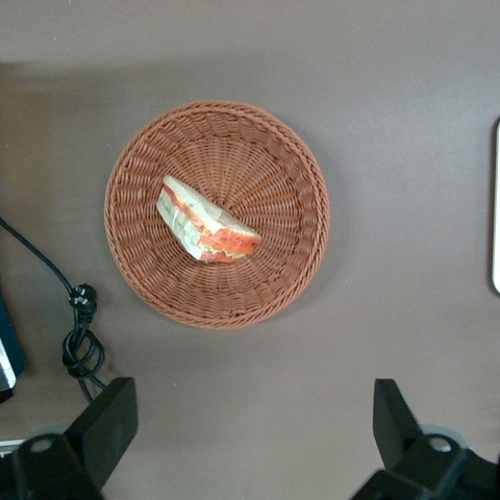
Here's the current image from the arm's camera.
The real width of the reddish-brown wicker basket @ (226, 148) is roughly twenty-nine centimetres.
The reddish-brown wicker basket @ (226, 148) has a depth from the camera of fifty-five centimetres.
